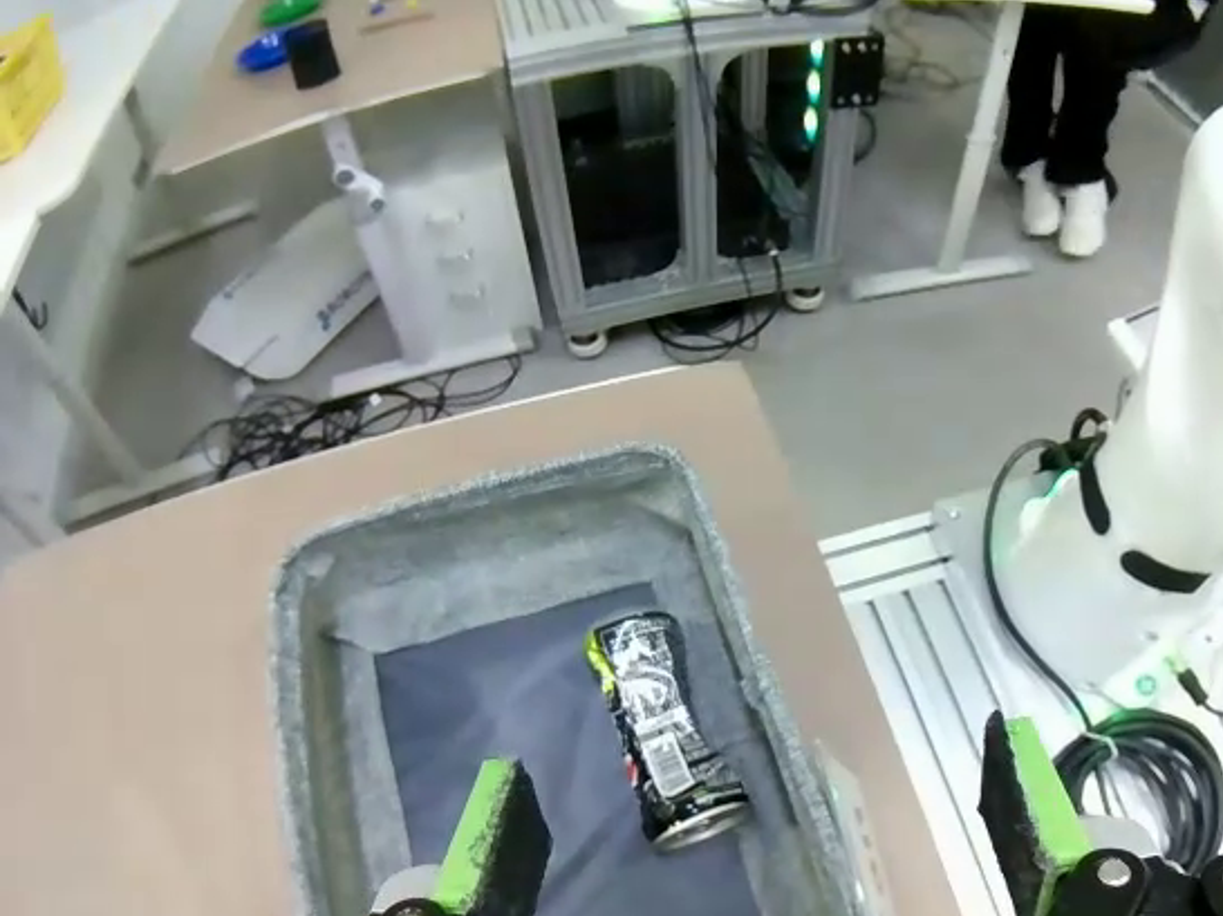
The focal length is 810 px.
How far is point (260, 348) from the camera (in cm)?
167.1
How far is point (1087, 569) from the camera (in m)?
0.477
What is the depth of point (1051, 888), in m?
0.102
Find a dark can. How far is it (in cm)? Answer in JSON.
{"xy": [695, 800], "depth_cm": 34.3}
